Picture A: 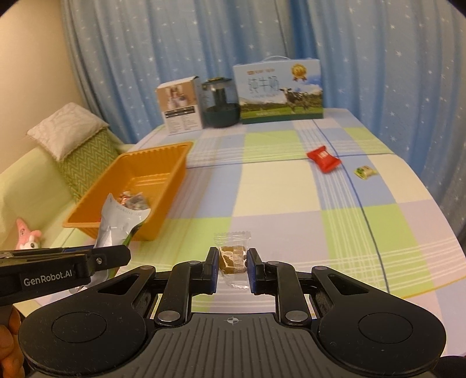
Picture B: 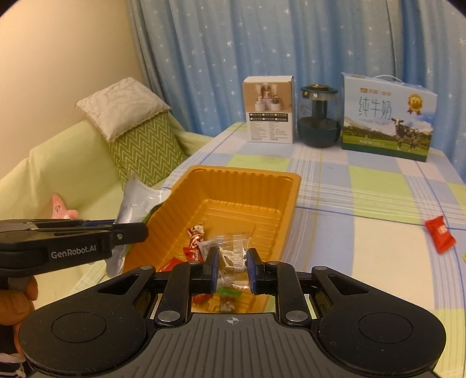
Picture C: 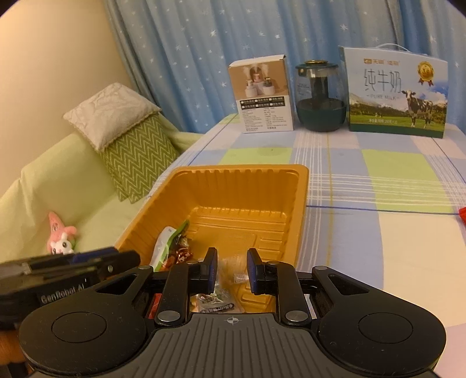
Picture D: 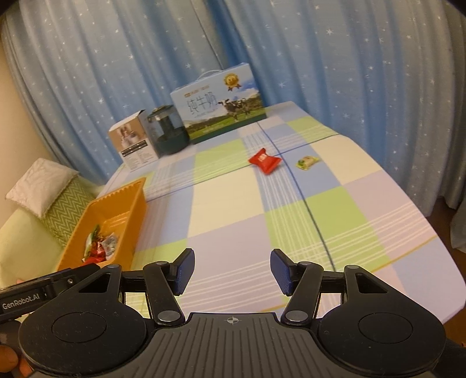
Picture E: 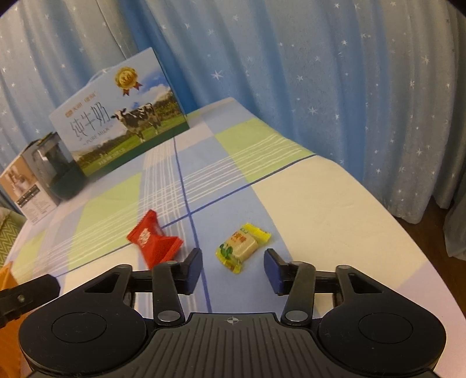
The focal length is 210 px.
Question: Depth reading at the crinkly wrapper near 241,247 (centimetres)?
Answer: 18.0 cm

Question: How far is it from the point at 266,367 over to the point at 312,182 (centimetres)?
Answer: 20.4 cm

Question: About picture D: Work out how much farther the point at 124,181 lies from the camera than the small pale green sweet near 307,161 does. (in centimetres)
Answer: 29.7 cm

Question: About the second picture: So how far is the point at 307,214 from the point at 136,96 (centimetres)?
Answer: 116.7 cm

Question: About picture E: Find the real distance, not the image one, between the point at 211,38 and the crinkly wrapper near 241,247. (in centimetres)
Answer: 57.2 cm

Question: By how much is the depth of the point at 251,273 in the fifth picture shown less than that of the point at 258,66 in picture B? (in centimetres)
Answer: 67.2 cm

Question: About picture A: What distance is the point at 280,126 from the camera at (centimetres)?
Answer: 63.6 cm

